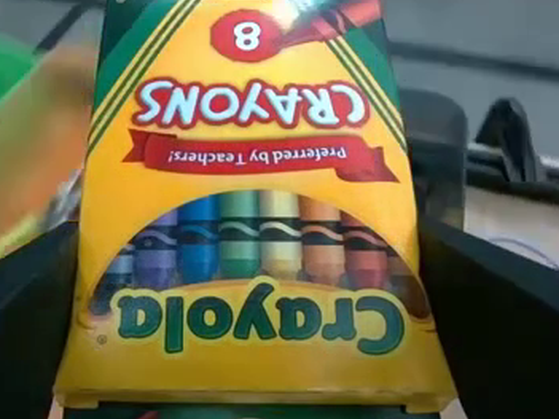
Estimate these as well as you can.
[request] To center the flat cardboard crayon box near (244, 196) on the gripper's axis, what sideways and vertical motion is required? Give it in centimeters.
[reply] Left by 0.3 cm, up by 1.4 cm
